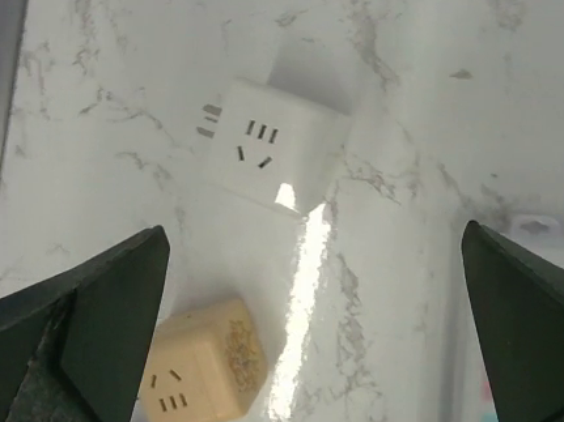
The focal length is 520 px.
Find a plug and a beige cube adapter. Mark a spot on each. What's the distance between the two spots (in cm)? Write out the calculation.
Plug: pixel (278, 143), depth ≈ 24.9 cm
Beige cube adapter: pixel (204, 374), depth ≈ 27.7 cm
Gap in the image plane ≈ 13.0 cm
Depth gap = 27.7 − 24.9 = 2.8 cm
Distance = √(gap in the image plane² + depth gap²) = √(13.0² + 2.8²) = 13.3 cm
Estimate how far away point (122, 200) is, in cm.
34.1
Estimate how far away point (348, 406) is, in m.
0.324
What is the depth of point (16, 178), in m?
0.353
